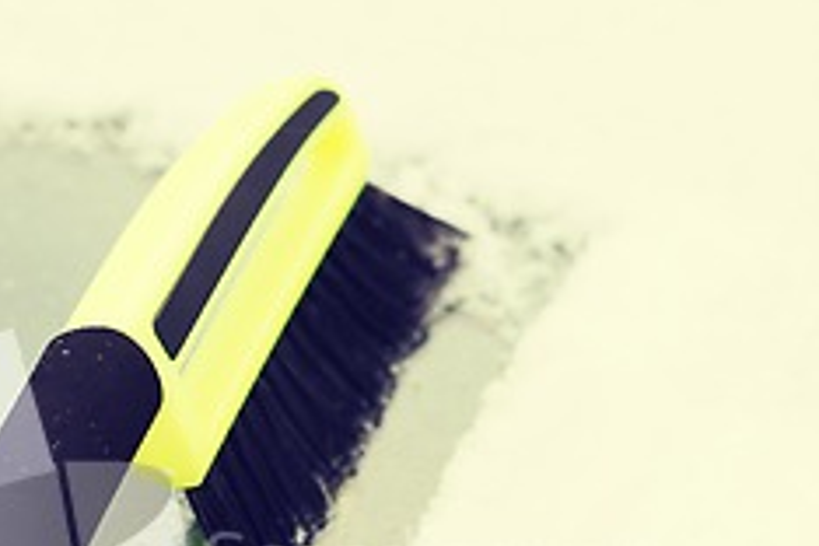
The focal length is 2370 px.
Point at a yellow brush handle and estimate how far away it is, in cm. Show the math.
Location: (229, 260)
Edge pixels: (138, 463), (313, 82)
Size in pixels = sqrt((313 - 138)^2 + (463 - 82)^2) = 419 px
Real size ≈ 14.7 cm
Depth = focal length * real size / size in pixels = 2370 * 14.7 / 419 = 83.1 cm
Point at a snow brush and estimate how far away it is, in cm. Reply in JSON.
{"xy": [208, 418], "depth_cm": 81.2}
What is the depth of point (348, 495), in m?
0.87
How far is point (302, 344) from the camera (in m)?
0.88
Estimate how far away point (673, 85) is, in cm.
92.8
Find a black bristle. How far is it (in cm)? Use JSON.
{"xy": [316, 411], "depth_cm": 87.9}
